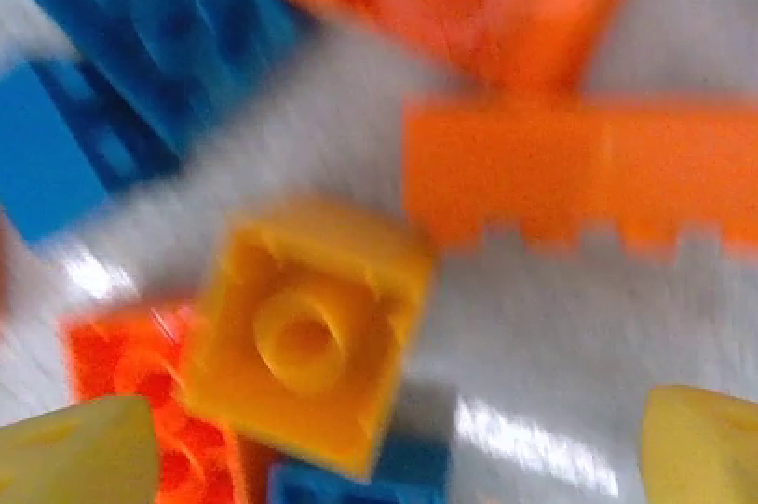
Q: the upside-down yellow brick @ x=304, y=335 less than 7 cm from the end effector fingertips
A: yes
